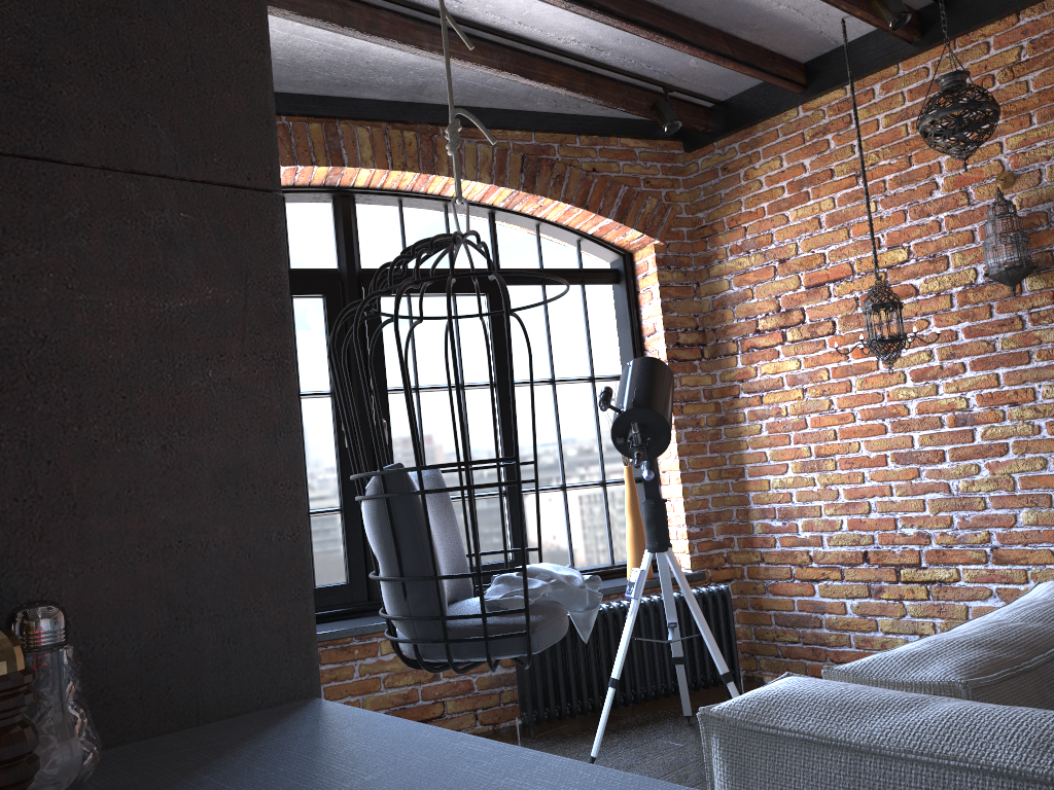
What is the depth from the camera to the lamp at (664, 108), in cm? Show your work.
Edge pixels: (664, 87), (669, 135)
Real size across the view ≈ 21.8 cm
Size in the image = √((669 - 664)² + (135 - 87)²) = 48 px
Focal length ≈ 910 px
Distance from the camera = focal length · real size / size in the image = 910 · 21.8 / 48 = 413.3 cm
